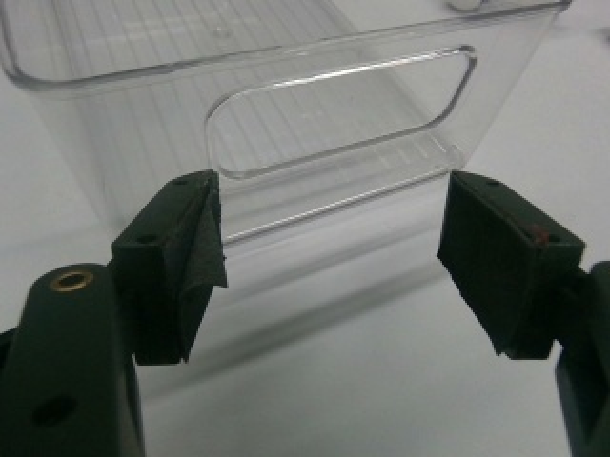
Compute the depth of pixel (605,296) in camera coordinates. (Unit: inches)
I'd estimate 2.7 in.
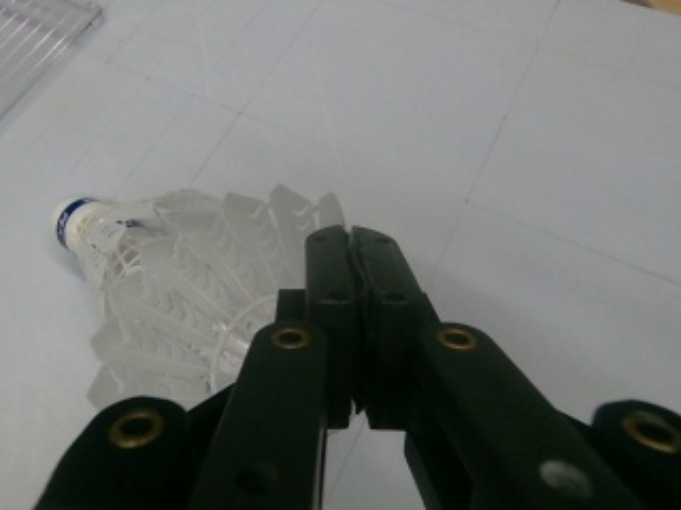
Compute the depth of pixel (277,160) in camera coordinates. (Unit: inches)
I'd estimate 8.8 in.
